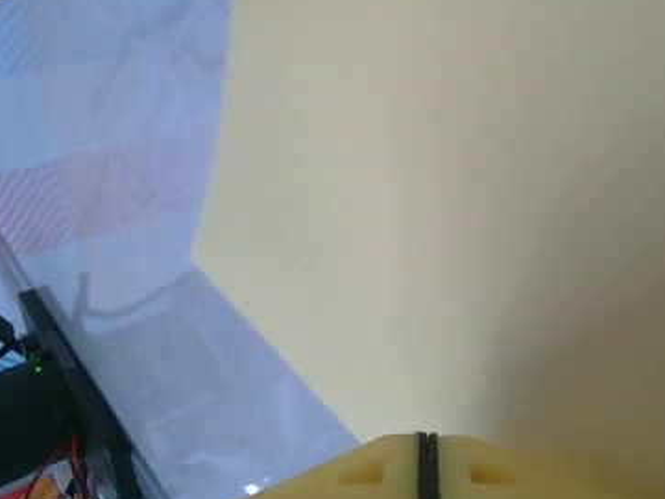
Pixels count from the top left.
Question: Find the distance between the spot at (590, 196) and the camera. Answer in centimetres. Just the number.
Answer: 7.2

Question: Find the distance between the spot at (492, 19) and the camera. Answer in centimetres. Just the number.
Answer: 7.6

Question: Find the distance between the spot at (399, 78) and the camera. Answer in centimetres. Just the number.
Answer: 9.4

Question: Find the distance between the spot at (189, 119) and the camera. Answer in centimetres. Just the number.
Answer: 16.4

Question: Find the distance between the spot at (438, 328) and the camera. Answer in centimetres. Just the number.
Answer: 10.4

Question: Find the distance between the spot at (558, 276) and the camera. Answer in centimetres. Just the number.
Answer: 8.0

